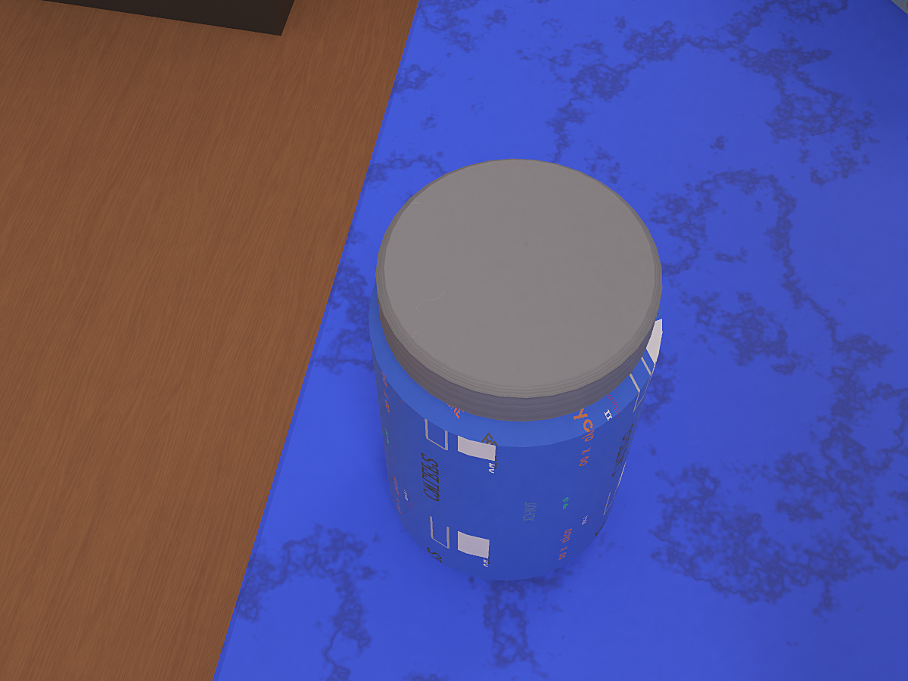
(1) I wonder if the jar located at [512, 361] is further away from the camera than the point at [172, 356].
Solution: no
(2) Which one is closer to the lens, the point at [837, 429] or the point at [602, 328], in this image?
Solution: the point at [602, 328]
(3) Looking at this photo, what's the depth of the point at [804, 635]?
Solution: 32.8 centimeters
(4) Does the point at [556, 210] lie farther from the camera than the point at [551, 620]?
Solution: no
